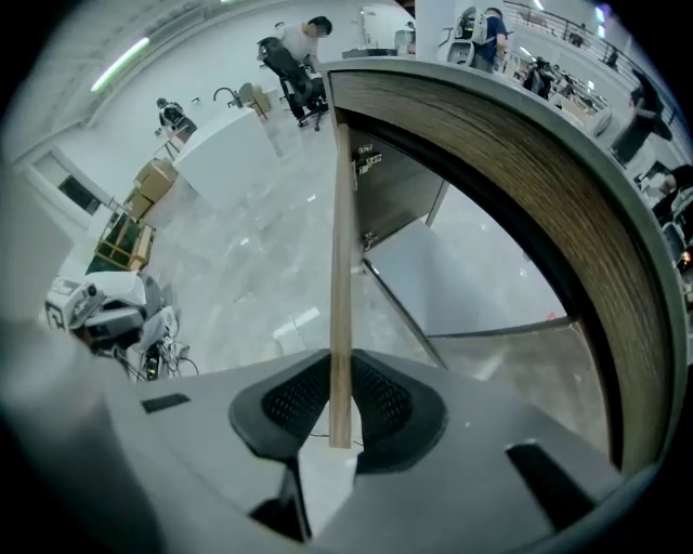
[request] Depth-wise, which is further back, the point at (458, 290) or the point at (405, 348)?
[reply] point at (405, 348)
[request] What's the distance to the point at (238, 261) from the camera position, in m? Digits only.
[reply] 0.986
[request] Is the point at (261, 146) further back in the scene than the point at (494, 307)? (yes/no)
[reply] yes
[request] Which of these is closer to the viewer: the point at (433, 288) or the point at (225, 256)?
[reply] point at (433, 288)
[request] Distance, the point at (261, 146) to the point at (494, 307), in m? Digits only.
[reply] 1.762
